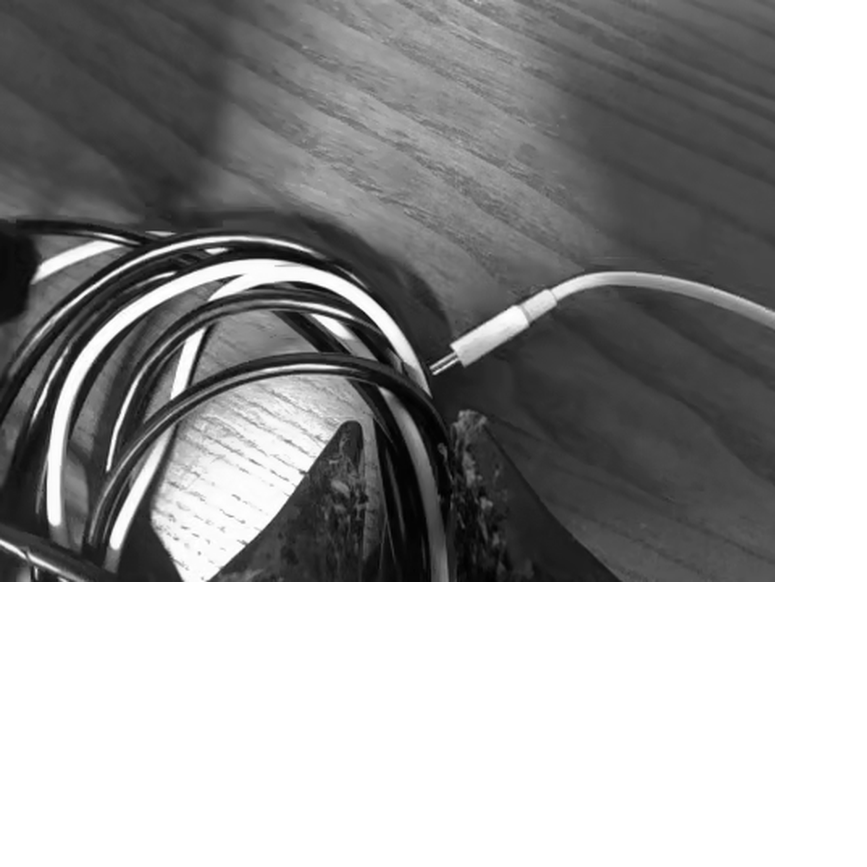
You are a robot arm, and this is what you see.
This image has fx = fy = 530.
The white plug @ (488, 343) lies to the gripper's right.
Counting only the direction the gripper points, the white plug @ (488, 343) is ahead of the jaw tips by 3.0cm.
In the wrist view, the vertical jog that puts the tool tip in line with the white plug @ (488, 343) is 1.1cm up.
